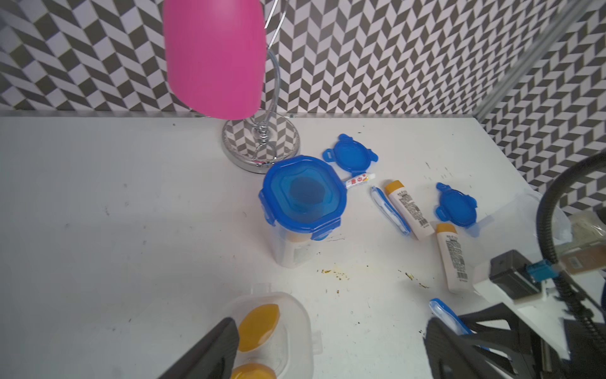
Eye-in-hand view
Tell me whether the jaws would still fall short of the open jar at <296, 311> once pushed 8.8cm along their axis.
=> yes
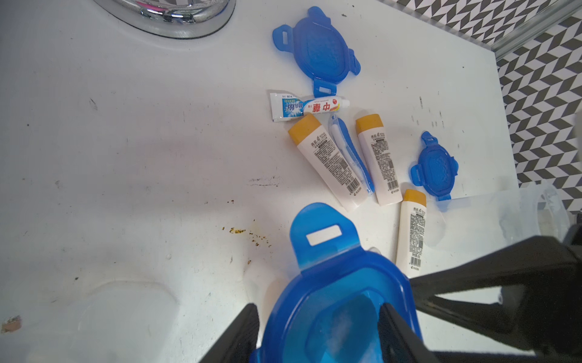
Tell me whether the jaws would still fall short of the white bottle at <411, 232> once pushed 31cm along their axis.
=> no
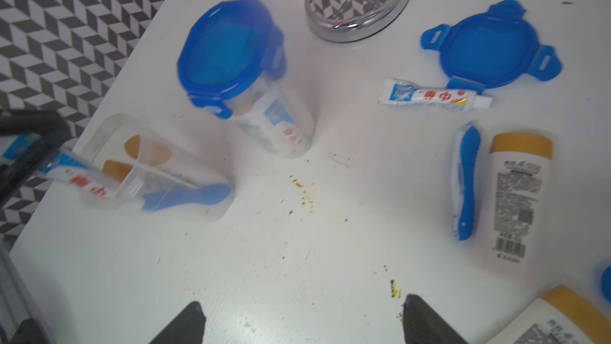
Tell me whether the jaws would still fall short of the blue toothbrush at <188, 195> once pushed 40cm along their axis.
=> no
